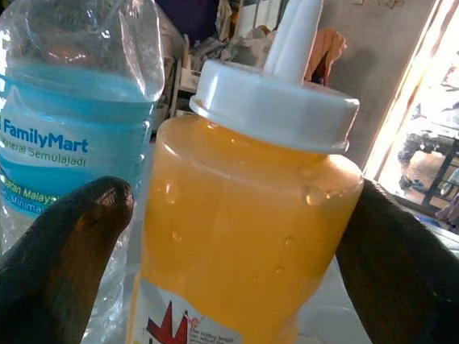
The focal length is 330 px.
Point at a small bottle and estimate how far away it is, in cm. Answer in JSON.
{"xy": [253, 192], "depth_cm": 6.6}
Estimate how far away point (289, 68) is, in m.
0.069
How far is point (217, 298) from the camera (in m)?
0.082
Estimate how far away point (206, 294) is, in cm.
8.2
